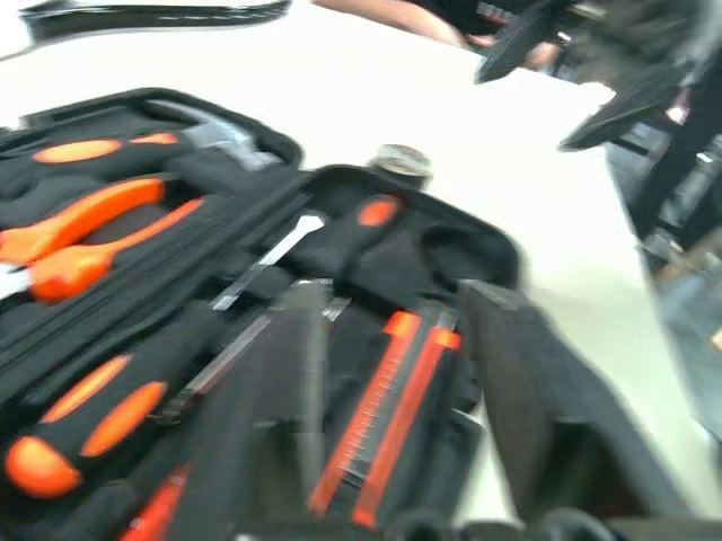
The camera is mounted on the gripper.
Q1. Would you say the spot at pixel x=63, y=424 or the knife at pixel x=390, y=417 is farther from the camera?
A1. Farther: the knife at pixel x=390, y=417

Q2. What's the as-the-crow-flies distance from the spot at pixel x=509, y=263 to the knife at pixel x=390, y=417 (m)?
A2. My estimate is 0.124 m.

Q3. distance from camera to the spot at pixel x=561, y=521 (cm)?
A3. Its depth is about 5.8 cm.

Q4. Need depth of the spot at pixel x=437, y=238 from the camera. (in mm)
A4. I'd say 264 mm.

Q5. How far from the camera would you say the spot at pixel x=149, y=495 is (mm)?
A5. 136 mm.

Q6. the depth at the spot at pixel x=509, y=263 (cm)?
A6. The spot at pixel x=509, y=263 sits about 25.0 cm away.

